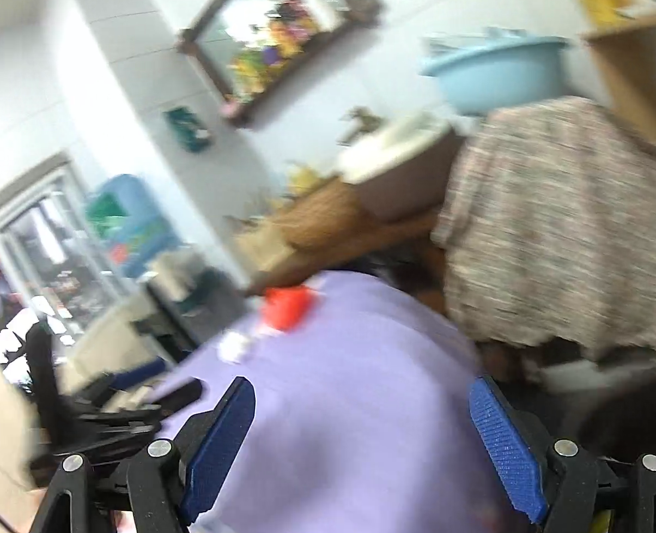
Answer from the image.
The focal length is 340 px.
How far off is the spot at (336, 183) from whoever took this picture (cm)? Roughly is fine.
Roughly 83 cm from the viewpoint.
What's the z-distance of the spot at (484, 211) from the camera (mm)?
About 577 mm from the camera.
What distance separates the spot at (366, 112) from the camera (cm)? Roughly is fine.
98 cm.
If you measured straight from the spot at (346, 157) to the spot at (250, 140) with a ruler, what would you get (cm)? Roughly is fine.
Close to 82 cm.
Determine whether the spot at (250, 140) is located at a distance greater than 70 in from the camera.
no
